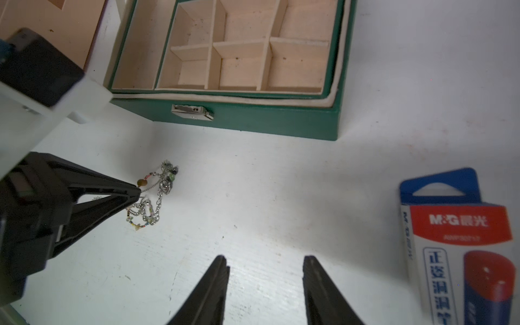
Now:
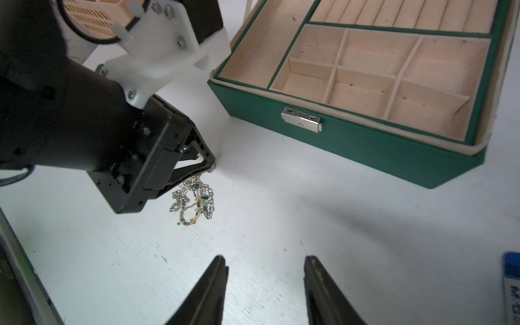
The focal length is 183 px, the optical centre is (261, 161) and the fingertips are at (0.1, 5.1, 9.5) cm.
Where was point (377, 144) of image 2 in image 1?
[263, 116]
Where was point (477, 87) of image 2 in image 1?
[332, 30]
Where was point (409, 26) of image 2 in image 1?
out of view
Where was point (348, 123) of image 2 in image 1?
[227, 105]
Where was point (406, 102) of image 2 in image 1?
[286, 62]
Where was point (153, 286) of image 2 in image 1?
[124, 304]
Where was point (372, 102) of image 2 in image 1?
[257, 72]
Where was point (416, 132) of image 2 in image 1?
[281, 97]
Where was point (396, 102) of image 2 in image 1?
[277, 65]
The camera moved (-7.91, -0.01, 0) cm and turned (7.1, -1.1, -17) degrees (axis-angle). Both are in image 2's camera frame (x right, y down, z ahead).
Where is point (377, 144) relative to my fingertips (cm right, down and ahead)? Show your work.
Same point in image 1: (263, 116)
Lens distortion: small
Without the rotation = (263, 116) rotated by (-7.1, 1.1, 17) degrees = (276, 142)
Disparity in x = 276 - 377 = -101 px
Pixels from centre = 276 - 261 = 15 px
Depth = (focal length × move right - pixels from centre × move ahead) / disparity = (183 × (-7.91) - 15 × 0) / (-101) = (-1447.53 - 0) / (-101) = -1447.53 / (-101) = 14.3 cm
Right of the camera = (x - centre x) × depth / focal length = (377 - 261) × 14.3 / 183 = 9.1 cm
Down from the camera = (y - centre y) × depth / focal length = (144 - 161) × 14.3 / 183 = -1.3 cm
Offset = (right, down, depth) - fingertips = (9.1, -1.3, 14.3) - (0.1, 5.1, 9.5) = (9.0, -6.4, 4.8) cm
Between the fingers? no
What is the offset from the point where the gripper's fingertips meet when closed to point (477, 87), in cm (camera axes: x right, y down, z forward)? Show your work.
Same point in image 1: (332, 30)
Lens distortion: small
Without the rotation = (332, 30) rotated by (-7.1, 1.1, 17) degrees = (361, 85)
Disparity in x = 361 - 477 = -116 px
Pixels from centre = 361 - 261 = 100 px
Depth = (focal length × move right - pixels from centre × move ahead) / disparity = (183 × (-7.91) - 100 × 0) / (-116) = (-1447.53 - 0) / (-116) = -1447.53 / (-116) = 12.5 cm
Right of the camera ≈ 14.8 cm
Down from the camera ≈ -4.8 cm
Offset = (right, down, depth) - fingertips = (14.8, -4.8, 12.5) - (0.1, 5.1, 9.5) = (14.7, -9.9, 3.0) cm
Between the fingers? no
